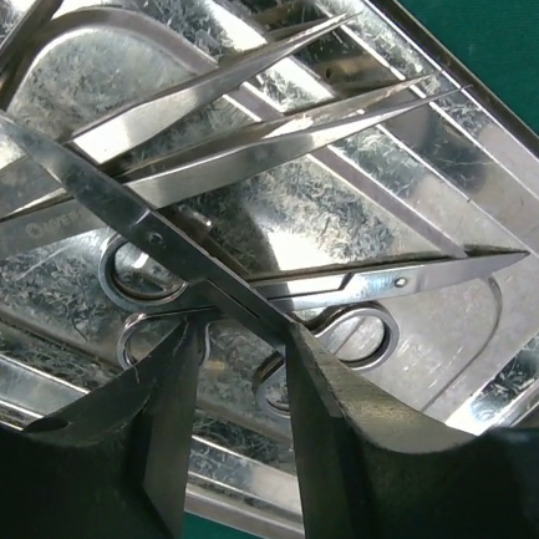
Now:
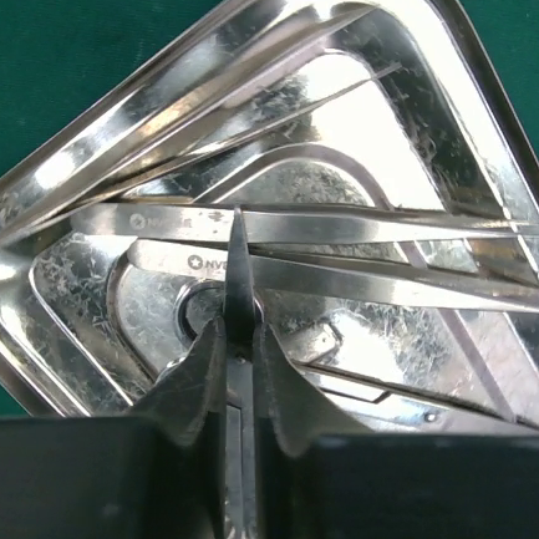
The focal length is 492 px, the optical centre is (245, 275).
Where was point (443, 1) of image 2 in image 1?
out of view
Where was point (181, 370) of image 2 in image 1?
on the gripper
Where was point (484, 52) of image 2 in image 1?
out of view
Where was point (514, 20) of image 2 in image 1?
out of view
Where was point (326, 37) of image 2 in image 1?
out of view
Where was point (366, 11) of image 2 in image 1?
out of view
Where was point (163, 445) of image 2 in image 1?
on the gripper
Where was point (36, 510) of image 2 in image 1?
on the gripper
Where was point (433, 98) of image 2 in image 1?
out of view
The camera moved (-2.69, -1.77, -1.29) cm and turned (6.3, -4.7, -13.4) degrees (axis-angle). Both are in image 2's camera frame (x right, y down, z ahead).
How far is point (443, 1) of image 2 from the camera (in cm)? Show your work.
Match in image 1: out of view, so can't triangulate
Estimated depth: about 11.8 cm
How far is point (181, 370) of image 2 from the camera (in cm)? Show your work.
Match in image 1: it moves with the camera, so can't triangulate
Estimated depth: about 10.3 cm
